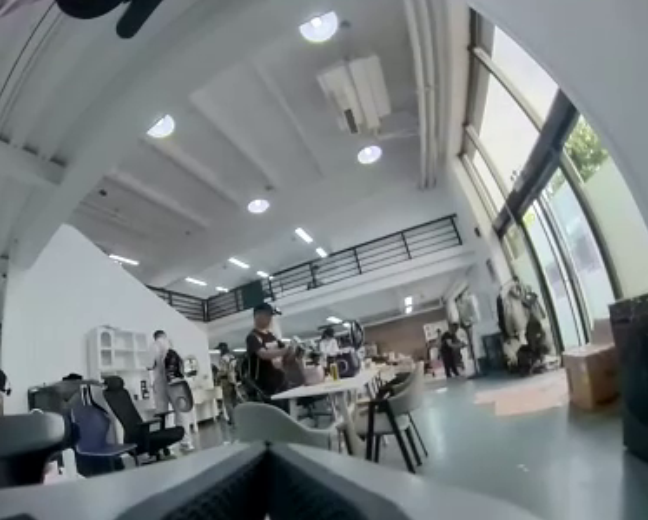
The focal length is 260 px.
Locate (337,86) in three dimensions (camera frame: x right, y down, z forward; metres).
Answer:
(0.297, -2.752, 3.968)

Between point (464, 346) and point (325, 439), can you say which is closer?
point (325, 439)

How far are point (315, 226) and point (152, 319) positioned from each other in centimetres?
402.5

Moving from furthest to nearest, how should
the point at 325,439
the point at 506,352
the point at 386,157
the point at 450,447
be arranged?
the point at 386,157 → the point at 506,352 → the point at 450,447 → the point at 325,439

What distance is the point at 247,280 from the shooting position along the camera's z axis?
623.0cm

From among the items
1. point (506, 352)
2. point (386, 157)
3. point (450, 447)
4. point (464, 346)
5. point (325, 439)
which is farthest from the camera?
point (386, 157)

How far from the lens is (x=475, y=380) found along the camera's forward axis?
161.49 inches

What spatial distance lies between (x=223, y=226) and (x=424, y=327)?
5337mm

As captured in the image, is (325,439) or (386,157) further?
(386,157)

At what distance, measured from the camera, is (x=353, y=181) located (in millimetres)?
6140

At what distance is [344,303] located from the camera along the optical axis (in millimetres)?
5882

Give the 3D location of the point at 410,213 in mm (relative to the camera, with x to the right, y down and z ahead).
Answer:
(1927, -1057, 5929)

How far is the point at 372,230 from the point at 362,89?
283.8 cm

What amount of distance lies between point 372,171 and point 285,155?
6.789 feet

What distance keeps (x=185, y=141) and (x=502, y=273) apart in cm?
590.6

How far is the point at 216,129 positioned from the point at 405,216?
4186 millimetres

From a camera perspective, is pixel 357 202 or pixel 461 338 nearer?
pixel 461 338

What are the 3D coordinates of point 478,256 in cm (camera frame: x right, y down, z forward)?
(303.9, -14.4, 501.9)

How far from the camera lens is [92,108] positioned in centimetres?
115.0

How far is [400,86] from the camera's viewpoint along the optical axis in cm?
426.7

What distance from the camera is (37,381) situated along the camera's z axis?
1.687 m

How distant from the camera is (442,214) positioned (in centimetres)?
578.7

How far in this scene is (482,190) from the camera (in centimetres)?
468.2
